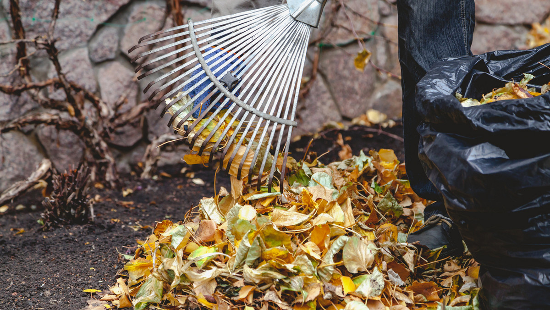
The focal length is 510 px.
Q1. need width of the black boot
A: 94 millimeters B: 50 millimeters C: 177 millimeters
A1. A

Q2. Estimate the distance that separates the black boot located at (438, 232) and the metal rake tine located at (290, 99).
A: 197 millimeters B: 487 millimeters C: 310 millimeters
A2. B

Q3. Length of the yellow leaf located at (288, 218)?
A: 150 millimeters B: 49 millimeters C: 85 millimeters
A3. C

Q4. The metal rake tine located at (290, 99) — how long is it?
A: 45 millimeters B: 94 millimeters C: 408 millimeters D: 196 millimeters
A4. C

